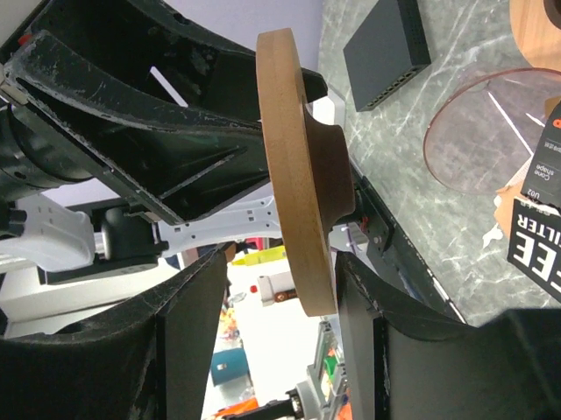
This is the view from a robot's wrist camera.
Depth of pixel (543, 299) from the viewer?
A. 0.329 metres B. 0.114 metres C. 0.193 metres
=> A.
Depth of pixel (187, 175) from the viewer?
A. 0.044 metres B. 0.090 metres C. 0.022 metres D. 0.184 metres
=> D.
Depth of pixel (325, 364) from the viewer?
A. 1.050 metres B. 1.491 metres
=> A.
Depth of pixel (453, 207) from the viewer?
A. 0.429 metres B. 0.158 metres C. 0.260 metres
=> A.
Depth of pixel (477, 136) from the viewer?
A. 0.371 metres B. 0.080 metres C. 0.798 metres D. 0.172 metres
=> A.
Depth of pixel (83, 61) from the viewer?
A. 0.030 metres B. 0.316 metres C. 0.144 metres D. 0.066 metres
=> C.
